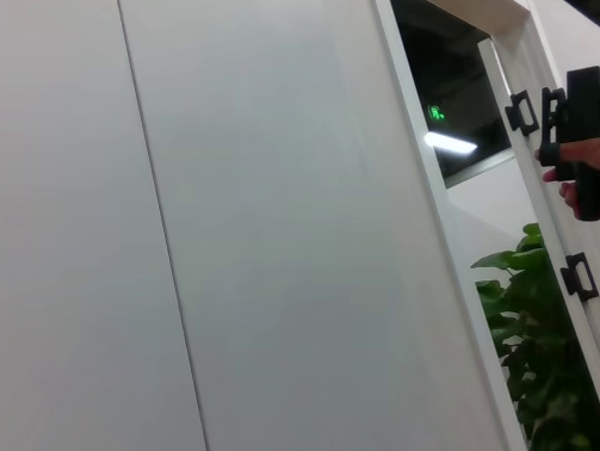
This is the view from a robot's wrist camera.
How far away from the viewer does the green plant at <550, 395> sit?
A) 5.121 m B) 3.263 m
B) 3.263 m

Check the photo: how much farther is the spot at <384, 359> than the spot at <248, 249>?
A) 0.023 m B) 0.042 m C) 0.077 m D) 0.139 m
D) 0.139 m

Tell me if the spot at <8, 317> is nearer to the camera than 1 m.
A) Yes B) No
A) Yes

